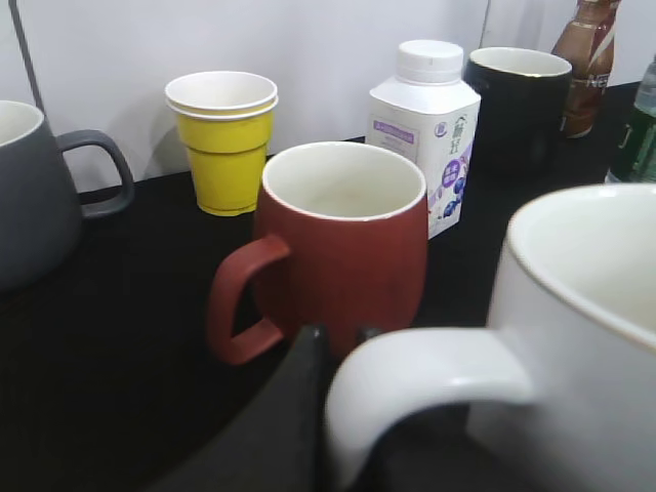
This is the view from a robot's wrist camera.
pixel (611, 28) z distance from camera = 0.45 metres
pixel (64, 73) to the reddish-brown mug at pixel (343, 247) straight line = 0.24 metres
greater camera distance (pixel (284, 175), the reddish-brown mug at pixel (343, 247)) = pixel (284, 175)
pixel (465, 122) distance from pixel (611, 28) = 0.25 metres
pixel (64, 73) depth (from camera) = 0.33 metres
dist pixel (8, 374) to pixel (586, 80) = 0.49 metres
